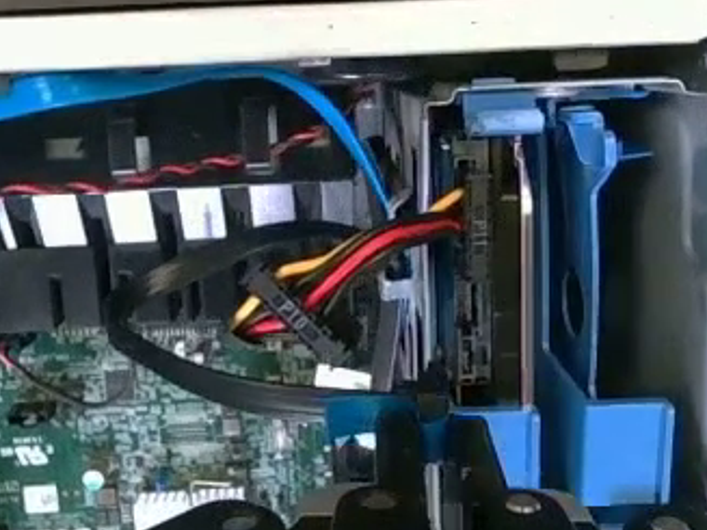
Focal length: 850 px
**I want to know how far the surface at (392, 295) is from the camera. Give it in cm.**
25.5 cm

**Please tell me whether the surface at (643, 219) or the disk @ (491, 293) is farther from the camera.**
the surface at (643, 219)

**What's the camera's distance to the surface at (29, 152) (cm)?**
23.7 cm

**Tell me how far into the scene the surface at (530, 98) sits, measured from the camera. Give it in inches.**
7.3 in

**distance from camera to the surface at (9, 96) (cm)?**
17.5 cm

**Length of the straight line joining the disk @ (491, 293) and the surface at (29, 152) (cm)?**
13.4 cm

